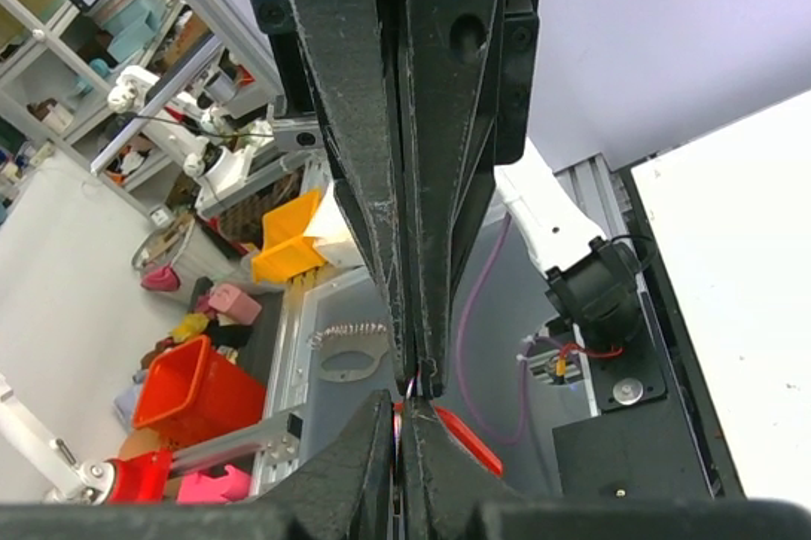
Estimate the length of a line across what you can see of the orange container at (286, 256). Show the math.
Actual size ≈ 13.9 cm
Edge pixels: (284, 204), (289, 279)
Apparent size = √((289 − 284)² + (279 − 204)²) = 75 px
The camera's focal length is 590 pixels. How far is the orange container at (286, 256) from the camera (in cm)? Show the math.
Distance = focal length × actual size / apparent size = 590 × 13.9 / 75 = 109.3 cm
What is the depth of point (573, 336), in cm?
67.7
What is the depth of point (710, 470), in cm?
52.9
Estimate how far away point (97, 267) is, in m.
2.616
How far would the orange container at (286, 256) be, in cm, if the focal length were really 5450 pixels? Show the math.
Distance = focal length × actual size / apparent size = 5450 × 13.9 / 75 = 1010.1 cm
